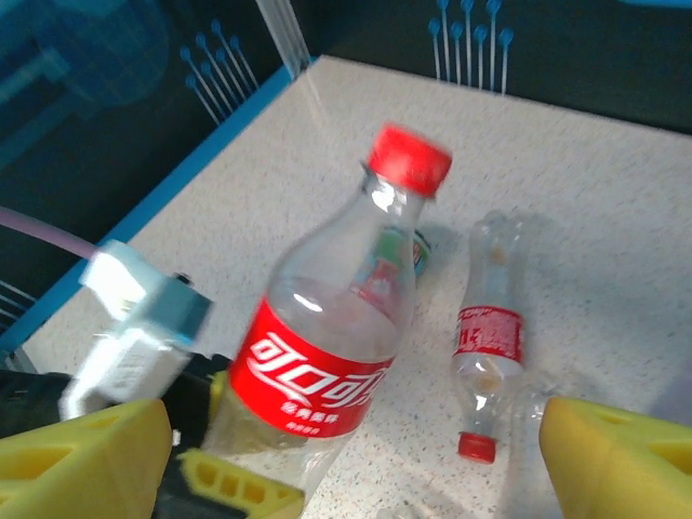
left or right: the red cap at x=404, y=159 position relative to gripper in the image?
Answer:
right
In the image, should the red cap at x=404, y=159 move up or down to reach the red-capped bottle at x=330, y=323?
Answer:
down
